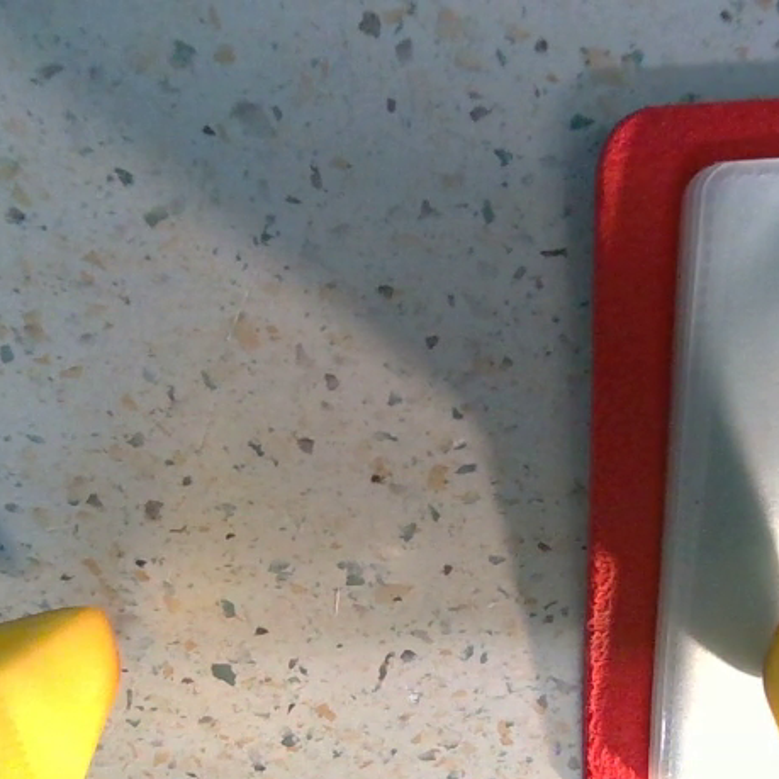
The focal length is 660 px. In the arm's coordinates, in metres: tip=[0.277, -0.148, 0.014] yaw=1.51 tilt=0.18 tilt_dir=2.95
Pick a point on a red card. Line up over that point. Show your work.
Red card: at (662, 145)
Going straight down, the gripper lands at: (439, 625)
Gap right in the picture ≈ 0.026 m
Gap up in the picture ≈ 0.067 m
Picture right, in the arm's axes = (cos(yaw), sin(yaw)) = (cos(1.51), sin(1.51)) = (0.061, 0.998)
Picture up, in the arm's axes = (-sin(yaw), cos(yaw)) = (-0.998, 0.061)
Move = gap right × picture right + gap up × picture up = 0.026 × (0.061, 0.998) + 0.067 × (-0.998, 0.061) = (-0.065, 0.030) m
Target = tip + move = (0.277, -0.148) + (-0.065, 0.030) = (0.212, -0.118) m
Distance to move = √((-0.065)² + 0.030²) = 0.072 m
Lined up already (within 0.02 m)? 0.072 ≥ 0.02, so no
